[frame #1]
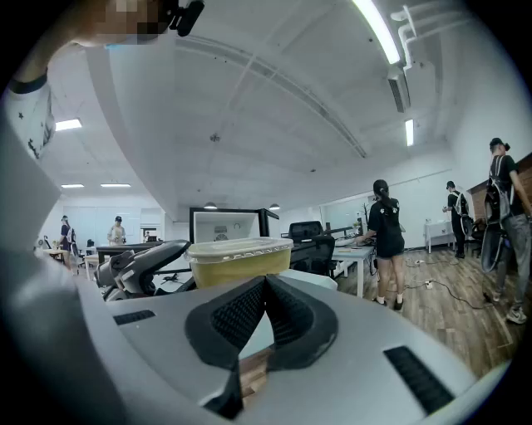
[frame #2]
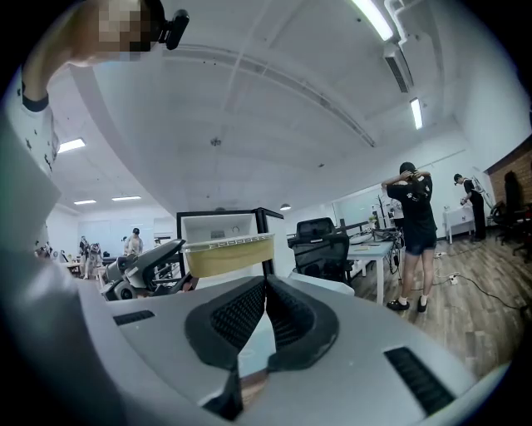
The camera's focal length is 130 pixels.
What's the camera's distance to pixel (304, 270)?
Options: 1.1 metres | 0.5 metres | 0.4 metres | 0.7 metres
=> 1.1 metres
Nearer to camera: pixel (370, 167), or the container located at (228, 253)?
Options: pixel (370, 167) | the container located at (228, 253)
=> the container located at (228, 253)
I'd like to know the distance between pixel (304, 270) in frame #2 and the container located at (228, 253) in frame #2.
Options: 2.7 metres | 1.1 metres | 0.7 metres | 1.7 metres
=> 1.1 metres
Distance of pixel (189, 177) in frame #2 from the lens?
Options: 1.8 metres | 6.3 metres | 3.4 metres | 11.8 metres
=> 3.4 metres
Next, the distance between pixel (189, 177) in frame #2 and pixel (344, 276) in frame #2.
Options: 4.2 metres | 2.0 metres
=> 4.2 metres
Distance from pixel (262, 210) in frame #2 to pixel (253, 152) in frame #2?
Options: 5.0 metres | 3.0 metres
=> 3.0 metres
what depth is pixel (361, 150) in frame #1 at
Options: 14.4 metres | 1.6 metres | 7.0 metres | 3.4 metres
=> 3.4 metres
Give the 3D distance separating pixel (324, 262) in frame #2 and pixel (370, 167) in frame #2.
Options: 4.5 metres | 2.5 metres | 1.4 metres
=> 4.5 metres
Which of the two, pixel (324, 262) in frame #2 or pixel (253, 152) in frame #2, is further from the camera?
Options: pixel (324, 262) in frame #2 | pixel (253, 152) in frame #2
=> pixel (253, 152) in frame #2
